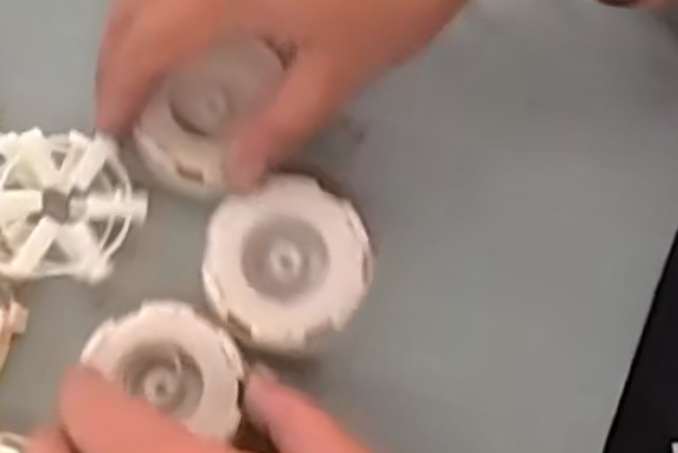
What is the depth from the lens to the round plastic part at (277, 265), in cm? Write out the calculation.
Edges: (287, 174), (287, 358)
Actual size parallel to the image plane ≈ 6.8 cm
Size in the image = 358 − 174 = 184 px
Focal length ≈ 1010 px
Depth = focal length × actual size ÷ size in the image = 1010 × 6.8 ÷ 184 = 37.3 cm
